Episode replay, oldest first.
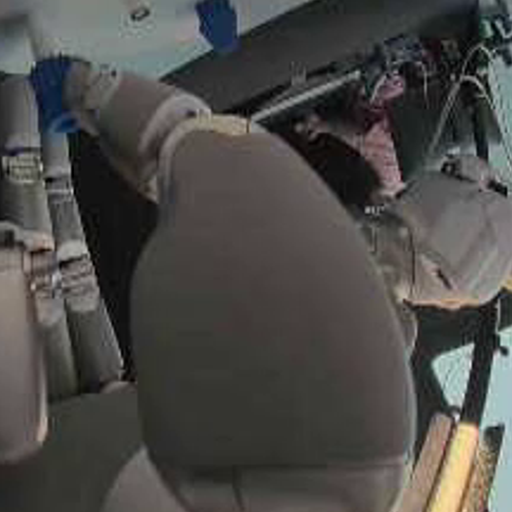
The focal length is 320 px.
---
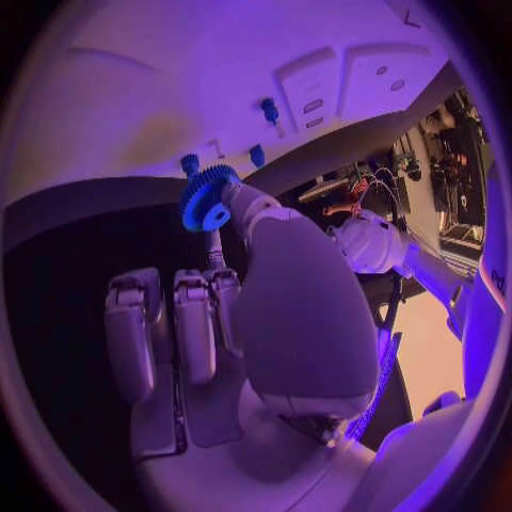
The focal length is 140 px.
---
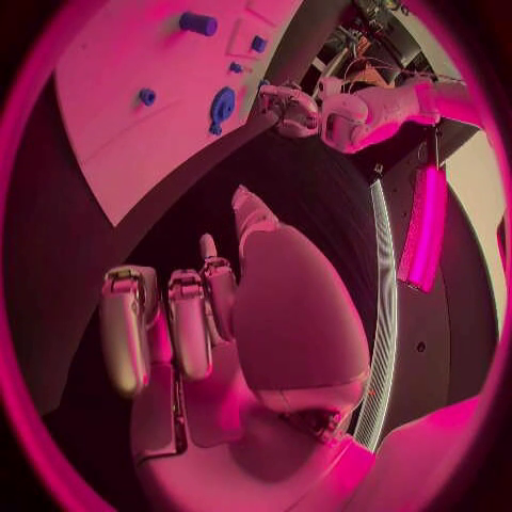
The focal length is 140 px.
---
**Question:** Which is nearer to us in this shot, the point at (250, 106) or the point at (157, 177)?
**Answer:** the point at (157, 177)

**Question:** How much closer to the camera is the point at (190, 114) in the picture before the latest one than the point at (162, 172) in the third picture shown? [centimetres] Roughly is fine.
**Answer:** 11cm

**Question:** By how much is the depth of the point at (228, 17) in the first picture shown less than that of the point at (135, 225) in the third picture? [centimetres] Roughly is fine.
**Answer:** 6cm

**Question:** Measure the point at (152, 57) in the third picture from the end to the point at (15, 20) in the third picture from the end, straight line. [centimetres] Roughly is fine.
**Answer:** 12cm

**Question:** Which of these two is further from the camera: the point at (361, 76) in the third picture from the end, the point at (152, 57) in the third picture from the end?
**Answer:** the point at (361, 76) in the third picture from the end

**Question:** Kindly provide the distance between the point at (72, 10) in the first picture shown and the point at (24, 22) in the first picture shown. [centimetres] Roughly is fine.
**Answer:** 2cm

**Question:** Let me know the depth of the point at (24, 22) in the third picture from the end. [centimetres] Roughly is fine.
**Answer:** 9cm

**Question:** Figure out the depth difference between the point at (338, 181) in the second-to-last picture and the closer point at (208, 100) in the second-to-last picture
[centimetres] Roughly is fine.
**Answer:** 113cm

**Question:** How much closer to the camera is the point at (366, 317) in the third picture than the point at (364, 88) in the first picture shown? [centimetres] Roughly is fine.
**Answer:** 45cm

